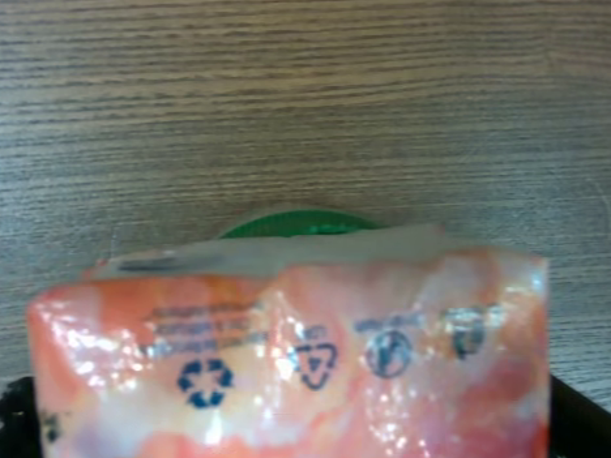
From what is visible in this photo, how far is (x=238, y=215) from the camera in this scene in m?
0.150

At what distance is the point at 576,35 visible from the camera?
0.159 m

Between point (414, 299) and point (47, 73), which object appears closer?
point (414, 299)

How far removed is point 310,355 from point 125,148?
0.376ft

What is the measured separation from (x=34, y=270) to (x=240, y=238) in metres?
0.070

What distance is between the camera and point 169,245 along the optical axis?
14.9 centimetres

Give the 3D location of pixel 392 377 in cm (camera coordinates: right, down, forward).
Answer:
(1.2, 2.1, 6.0)

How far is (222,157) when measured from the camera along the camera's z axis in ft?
0.486

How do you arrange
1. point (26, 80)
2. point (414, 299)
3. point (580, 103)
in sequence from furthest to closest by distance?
1. point (580, 103)
2. point (26, 80)
3. point (414, 299)

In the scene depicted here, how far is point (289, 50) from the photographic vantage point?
0.484ft

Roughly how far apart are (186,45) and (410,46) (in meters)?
0.079

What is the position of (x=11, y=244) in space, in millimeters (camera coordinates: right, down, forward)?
(-98, 5, 143)

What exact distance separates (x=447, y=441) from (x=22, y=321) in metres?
0.144

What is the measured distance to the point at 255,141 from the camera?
0.149 metres

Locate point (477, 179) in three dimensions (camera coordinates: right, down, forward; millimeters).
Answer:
(65, -19, 158)

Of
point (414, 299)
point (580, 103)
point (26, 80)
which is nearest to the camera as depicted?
point (414, 299)

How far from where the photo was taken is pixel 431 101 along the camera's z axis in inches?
6.07

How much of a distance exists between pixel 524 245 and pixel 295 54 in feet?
0.370

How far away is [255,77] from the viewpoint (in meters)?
0.147

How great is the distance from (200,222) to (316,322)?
9.9 centimetres

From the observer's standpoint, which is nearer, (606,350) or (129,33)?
(129,33)

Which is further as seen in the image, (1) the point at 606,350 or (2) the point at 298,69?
(1) the point at 606,350

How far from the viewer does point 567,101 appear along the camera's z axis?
6.30 inches
